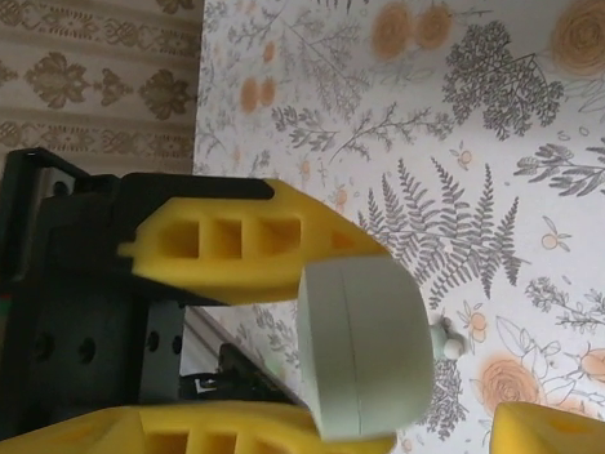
the pale green case at (363, 347) observed depth ... 10 cm
estimated depth of the spot at (32, 303) ... 12 cm
nearer item, the spot at (288, 329) vs the spot at (36, 281) ... the spot at (36, 281)
estimated depth of the spot at (382, 167) ... 37 cm
distance from camera to the spot at (143, 194) ... 12 cm
more distant of the spot at (43, 35) / the spot at (465, 399) ... the spot at (43, 35)
